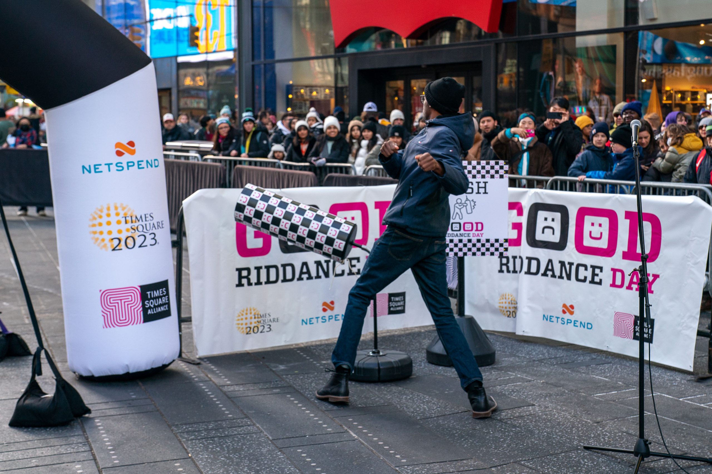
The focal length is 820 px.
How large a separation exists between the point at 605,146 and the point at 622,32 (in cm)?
502

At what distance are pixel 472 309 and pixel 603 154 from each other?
8.34 ft

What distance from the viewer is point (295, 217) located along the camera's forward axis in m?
6.18

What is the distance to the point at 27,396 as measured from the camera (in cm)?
512

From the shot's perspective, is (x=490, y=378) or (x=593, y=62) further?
(x=593, y=62)

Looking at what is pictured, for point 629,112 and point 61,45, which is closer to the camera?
point 61,45

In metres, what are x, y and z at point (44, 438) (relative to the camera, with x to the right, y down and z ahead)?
(-1.84, 1.19, 4.85)

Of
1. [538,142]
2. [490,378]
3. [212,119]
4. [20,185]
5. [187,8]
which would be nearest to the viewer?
[490,378]

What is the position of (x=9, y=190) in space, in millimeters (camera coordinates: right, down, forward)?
(-7105, -954, 16797)

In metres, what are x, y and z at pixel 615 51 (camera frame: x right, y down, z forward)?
(4.18, -2.99, 13.21)

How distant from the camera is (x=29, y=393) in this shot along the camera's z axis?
5148 millimetres

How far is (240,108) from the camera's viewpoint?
22438mm

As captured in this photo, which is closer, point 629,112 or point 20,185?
point 629,112

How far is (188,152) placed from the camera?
53.2 ft

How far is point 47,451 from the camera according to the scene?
4.63m

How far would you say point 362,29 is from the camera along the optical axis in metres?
17.8

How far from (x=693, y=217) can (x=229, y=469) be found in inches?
153

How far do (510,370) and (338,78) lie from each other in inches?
539

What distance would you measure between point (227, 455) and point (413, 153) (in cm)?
223

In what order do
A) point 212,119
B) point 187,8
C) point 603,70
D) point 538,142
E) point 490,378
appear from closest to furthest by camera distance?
1. point 490,378
2. point 538,142
3. point 603,70
4. point 212,119
5. point 187,8

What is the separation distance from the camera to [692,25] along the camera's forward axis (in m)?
12.1

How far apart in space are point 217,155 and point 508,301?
28.4 ft

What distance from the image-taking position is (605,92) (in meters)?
13.3
